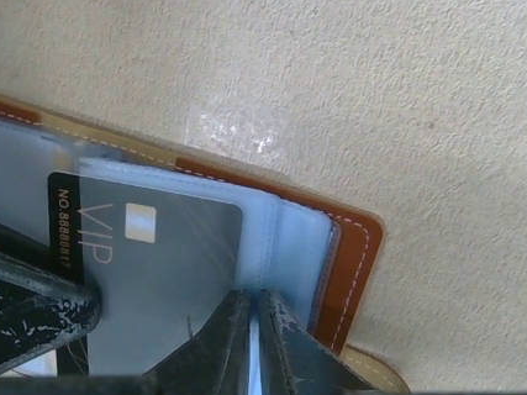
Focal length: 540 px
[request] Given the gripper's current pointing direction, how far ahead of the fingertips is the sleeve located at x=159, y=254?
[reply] 1.2 centimeters
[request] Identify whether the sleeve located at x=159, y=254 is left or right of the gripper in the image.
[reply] Left
